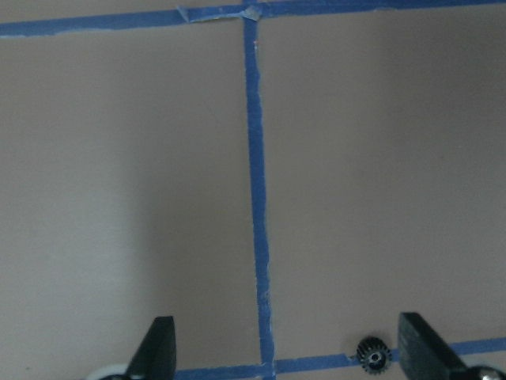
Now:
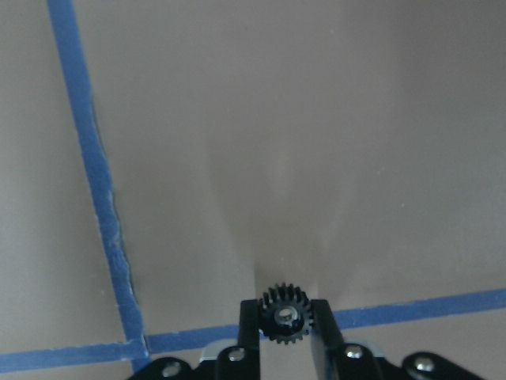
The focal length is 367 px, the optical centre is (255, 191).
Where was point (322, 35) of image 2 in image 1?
[403, 176]
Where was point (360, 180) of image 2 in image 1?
[421, 263]
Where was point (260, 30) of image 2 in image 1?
[367, 171]
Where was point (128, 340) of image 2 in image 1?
[262, 363]
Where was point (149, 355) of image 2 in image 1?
[275, 375]
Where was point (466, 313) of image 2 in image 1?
[484, 351]
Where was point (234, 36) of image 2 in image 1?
[352, 174]
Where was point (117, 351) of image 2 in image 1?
[254, 370]
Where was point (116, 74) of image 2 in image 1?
[279, 192]
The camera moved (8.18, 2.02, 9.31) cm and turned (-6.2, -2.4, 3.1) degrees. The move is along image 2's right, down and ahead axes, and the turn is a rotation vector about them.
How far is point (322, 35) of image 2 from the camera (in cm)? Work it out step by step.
Match in image 1: (403, 176)
Lens distortion: small
With the camera's turn undone = (403, 176) rotated by (6.2, 2.4, -3.1) degrees = (421, 127)
Parallax in x = 421 - 322 = 99 px
Pixels from centre = 421 - 255 = 166 px
Depth = (focal length · move right - pixels from centre · move ahead) / parallax = (367 · 8.18 - 166 · 9.31) / 99 = (3002.06 - 1545.46) / 99 = 1456.6 / 99 = 14.7 cm
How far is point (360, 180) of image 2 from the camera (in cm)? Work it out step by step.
Match in image 1: (421, 263)
Lens distortion: small
With the camera's turn undone = (421, 263) rotated by (6.2, 2.4, -3.1) degrees = (440, 214)
Parallax in x = 440 - 360 = 80 px
Pixels from centre = 440 - 255 = 185 px
Depth = (focal length · move right - pixels from centre · move ahead) / parallax = (367 · 8.18 - 185 · 9.31) / 80 = (3002.06 - 1722.35) / 80 = 1279.71 / 80 = 16.0 cm
